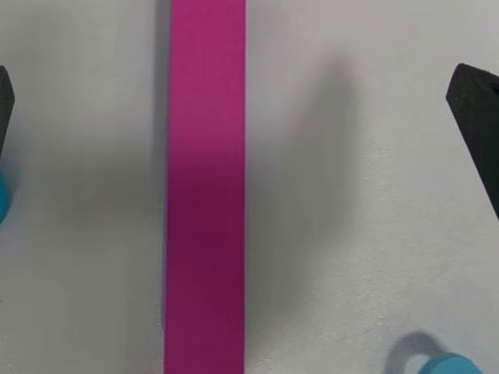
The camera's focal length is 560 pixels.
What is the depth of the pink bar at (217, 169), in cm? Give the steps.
Actual size: about 2.0 cm
Endpoints: (167, 169), (245, 169)
Size in the image = 245 - 167 = 78 px
Distance from the camera = focal length * actual size / size in the image = 560 * 2.0 / 78 = 14.4 cm
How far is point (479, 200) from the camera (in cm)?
16.6
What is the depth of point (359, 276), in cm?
15.7
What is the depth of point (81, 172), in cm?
14.9
